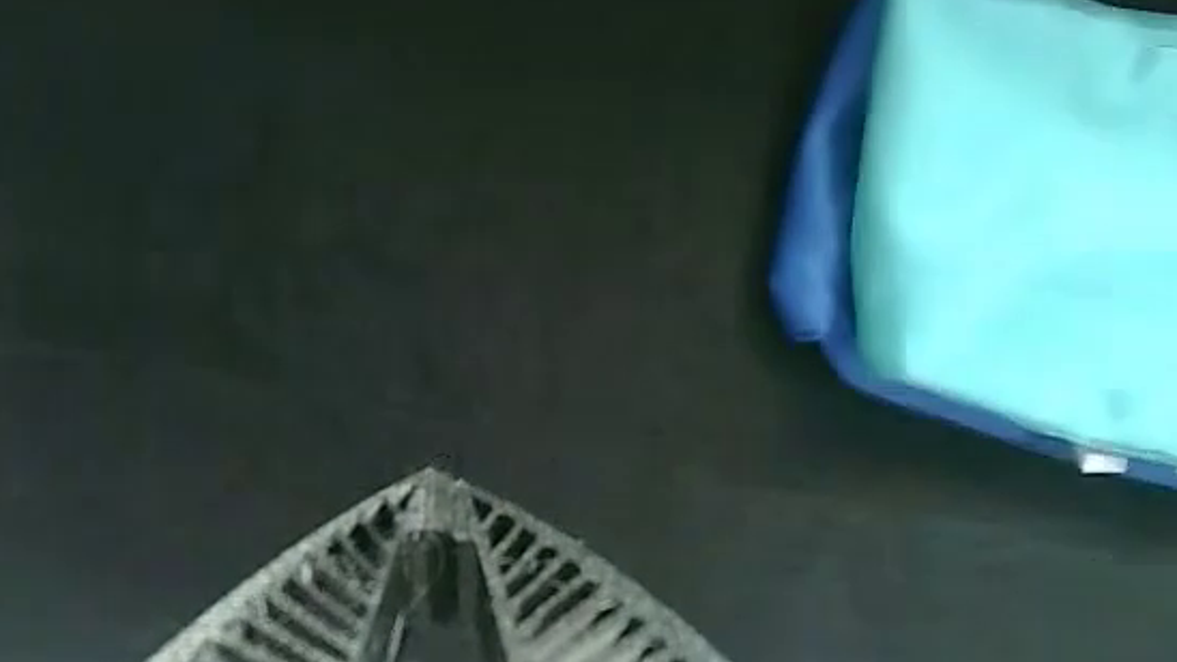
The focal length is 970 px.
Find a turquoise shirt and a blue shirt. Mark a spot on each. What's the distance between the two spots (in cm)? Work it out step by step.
Turquoise shirt: pixel (1021, 250), depth ≈ 29.8 cm
Blue shirt: pixel (815, 250), depth ≈ 31.7 cm
Gap across the image ≈ 5.7 cm
Depth gap = 31.7 − 29.8 = 1.9 cm
Distance = √(gap across the image² + depth gap²) = √(5.7² + 1.9²) = 6.0 cm
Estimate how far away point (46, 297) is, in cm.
33.7
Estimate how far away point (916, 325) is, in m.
0.283
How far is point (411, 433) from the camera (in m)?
0.326
